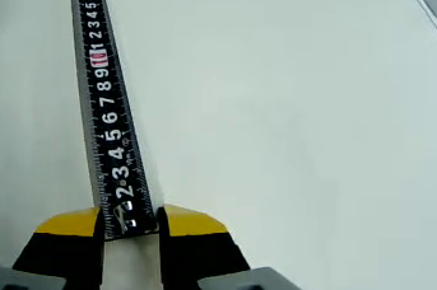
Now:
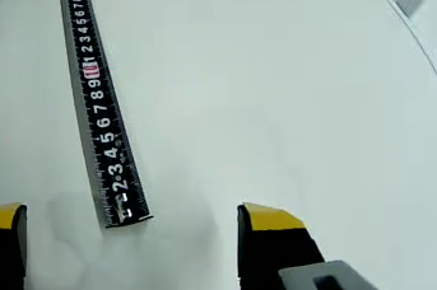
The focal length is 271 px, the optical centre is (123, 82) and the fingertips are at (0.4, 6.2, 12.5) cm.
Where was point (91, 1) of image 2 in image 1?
out of view
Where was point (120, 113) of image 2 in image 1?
[129, 108]
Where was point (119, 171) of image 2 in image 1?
[124, 174]
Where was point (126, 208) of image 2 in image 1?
[130, 218]
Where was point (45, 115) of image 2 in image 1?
[47, 107]
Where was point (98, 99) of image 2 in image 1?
[105, 91]
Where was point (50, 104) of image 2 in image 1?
[53, 96]
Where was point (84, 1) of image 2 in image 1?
out of view
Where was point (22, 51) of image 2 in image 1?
[27, 37]
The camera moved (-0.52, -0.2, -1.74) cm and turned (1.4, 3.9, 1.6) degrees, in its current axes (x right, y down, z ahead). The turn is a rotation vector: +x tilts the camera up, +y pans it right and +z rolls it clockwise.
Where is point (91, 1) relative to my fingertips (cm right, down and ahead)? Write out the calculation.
Same point in image 1: out of view, so can't triangulate
Depth by eye ≈ 22.3 cm
Right of the camera ≈ -2.8 cm
Down from the camera ≈ -6.9 cm
Offset = (right, down, depth) − fingertips = (-2.8, -6.9, 22.3) − (0.4, 6.2, 12.5) = (-3.2, -13.1, 9.8) cm
Between the fingers? no
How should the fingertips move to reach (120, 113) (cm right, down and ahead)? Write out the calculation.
Same point in image 1: (129, 108)
Lens distortion: small
With the camera's turn undone = (129, 108) rotated by (-1.4, -3.9, -1.6) degrees = (111, 115)
Disparity in x = 111 − 120 = -9 px, too small to triangulate
Depth by eye ≈ 16.5 cm
Right of the camera = (x − centre x) × depth / focal length = (120 − 123) × 16.5 / 271 = -0.2 cm
Down from the camera = (y − centre y) × depth / focal length = (113 − 82) × 16.5 / 271 = 1.9 cm
Offset = (right, down, depth) − fingertips = (-0.2, 1.9, 16.5) − (0.4, 6.2, 12.5) = (-0.6, -4.3, 4.0) cm
Between the fingers? no
